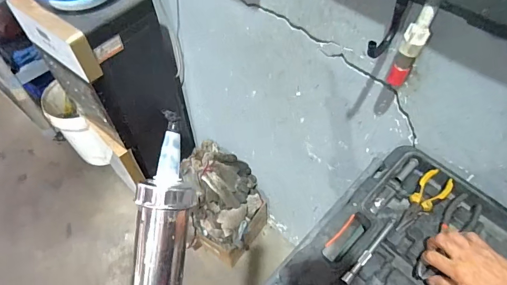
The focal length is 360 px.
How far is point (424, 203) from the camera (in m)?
0.650
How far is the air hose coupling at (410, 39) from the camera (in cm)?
58.7
